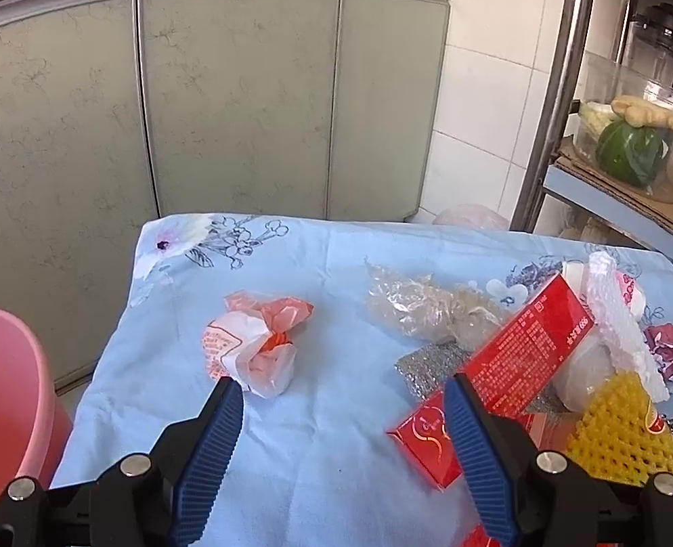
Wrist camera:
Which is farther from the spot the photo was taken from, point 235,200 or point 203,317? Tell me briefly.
Point 235,200.
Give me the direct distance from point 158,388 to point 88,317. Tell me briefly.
Approximately 56.6 cm.
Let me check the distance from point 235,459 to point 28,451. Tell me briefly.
Best guess: 11.9 cm.
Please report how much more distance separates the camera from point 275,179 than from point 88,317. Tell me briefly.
15.9 cm, approximately.
